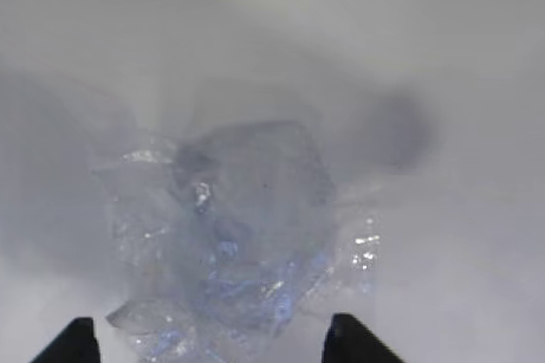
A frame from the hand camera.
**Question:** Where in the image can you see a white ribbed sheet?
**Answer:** Not found

**Question:** What advance is still needed to bring the fingertips level with the plastic sheet at (225, 257)? (in centimetres) Number only.
**Answer:** 5.5

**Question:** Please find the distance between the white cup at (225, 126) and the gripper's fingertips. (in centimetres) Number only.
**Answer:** Can't see any white cup

